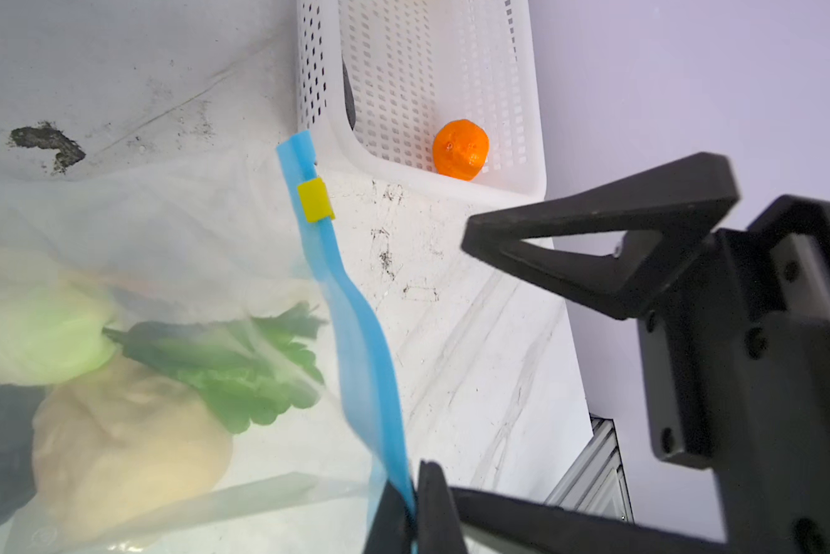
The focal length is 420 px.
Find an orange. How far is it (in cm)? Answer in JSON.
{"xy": [459, 146], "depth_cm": 42.8}
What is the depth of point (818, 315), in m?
0.107
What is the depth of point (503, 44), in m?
0.460
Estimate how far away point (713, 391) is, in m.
0.128
